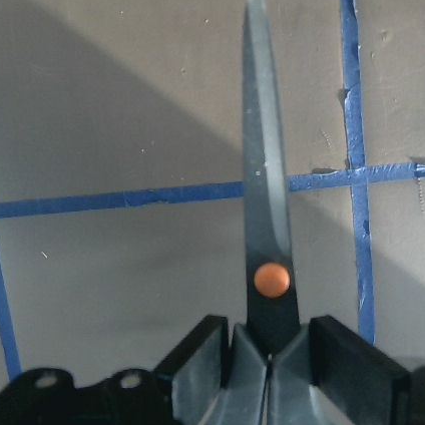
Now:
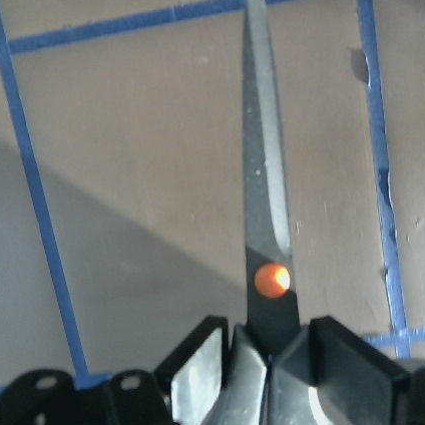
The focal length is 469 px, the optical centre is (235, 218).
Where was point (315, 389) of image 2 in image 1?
moved
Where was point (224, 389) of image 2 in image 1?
moved
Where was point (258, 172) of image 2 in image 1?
moved
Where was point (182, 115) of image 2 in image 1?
out of view
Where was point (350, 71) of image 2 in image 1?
out of view
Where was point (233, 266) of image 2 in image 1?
[168, 75]
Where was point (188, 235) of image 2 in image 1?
[118, 32]
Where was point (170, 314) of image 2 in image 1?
[91, 131]
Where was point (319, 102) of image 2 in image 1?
out of view
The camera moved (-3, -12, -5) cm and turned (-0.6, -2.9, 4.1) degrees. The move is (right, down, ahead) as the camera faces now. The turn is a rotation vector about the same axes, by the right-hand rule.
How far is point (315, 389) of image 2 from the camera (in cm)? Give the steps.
In image 1: it moved, so can't triangulate
Depth ≈ 13.5 cm
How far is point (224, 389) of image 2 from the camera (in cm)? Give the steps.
In image 1: it moved, so can't triangulate
Depth ≈ 13.6 cm
